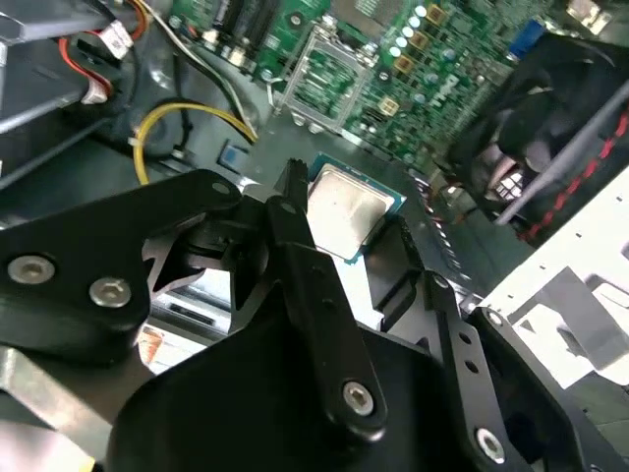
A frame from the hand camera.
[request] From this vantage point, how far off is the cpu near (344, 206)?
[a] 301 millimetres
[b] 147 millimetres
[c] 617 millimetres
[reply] b
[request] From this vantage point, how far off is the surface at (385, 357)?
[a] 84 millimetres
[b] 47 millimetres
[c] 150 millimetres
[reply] a
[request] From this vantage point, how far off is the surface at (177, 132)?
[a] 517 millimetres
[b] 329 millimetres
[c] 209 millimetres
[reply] b
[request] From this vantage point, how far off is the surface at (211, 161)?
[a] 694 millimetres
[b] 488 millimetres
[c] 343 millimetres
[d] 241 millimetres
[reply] c
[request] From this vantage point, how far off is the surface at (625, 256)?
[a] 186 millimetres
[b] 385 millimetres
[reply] b
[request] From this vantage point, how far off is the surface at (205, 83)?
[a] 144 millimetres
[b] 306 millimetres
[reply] b
